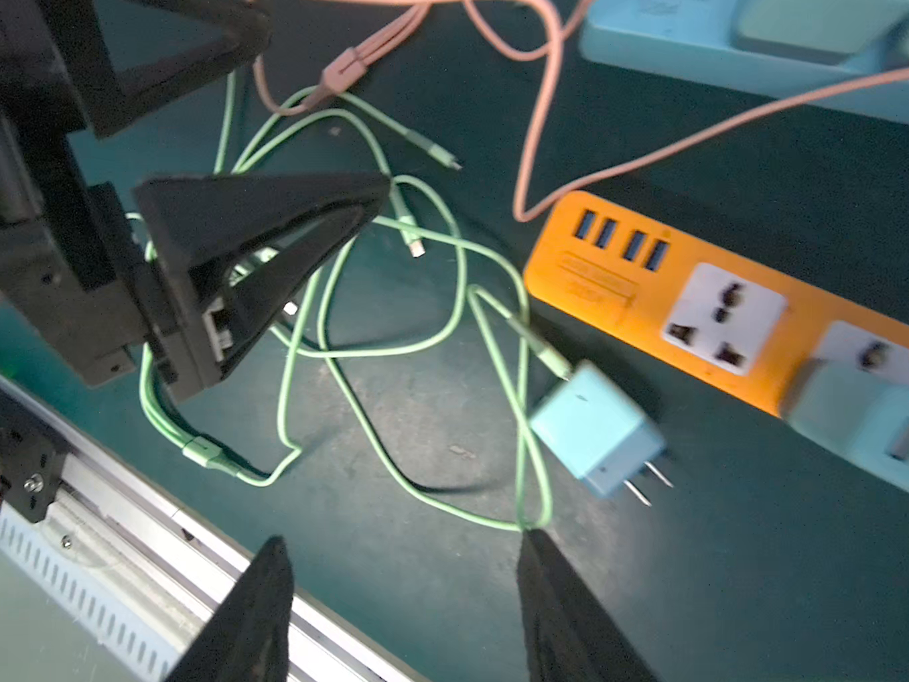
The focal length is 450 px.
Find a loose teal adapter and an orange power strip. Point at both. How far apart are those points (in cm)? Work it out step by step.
Loose teal adapter: at (596, 427), depth ≈ 20.6 cm
Orange power strip: at (725, 310), depth ≈ 18.5 cm
Gap across the image ≈ 6.6 cm
Depth gap = 20.6 − 18.5 = 2.1 cm
Straight-line distance = √(gap across the image² + depth gap²) = √(6.6² + 2.1²) = 6.9 cm
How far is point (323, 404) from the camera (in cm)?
28.1
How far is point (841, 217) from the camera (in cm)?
19.5
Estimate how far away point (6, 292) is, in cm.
10.1
